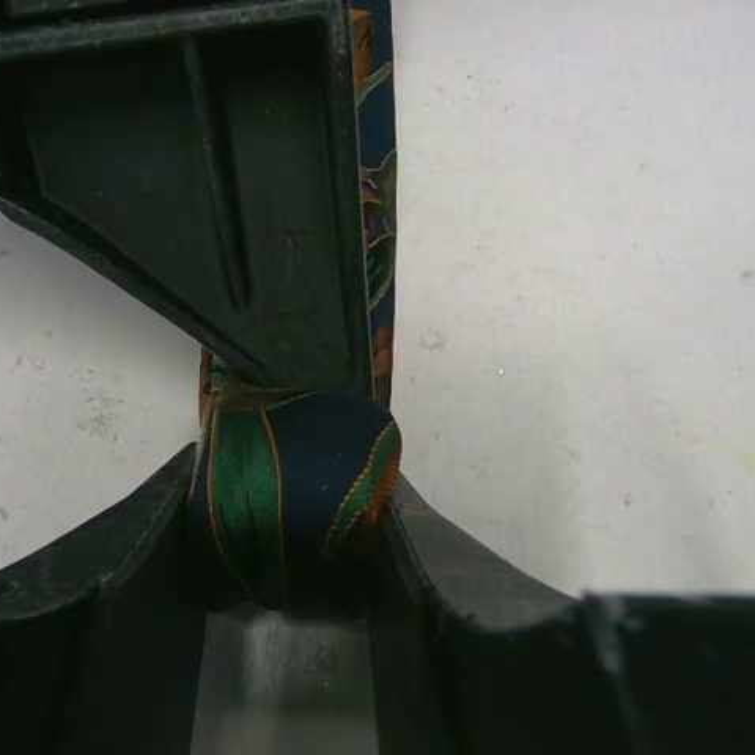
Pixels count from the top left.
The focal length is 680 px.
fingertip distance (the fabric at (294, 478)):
40mm.
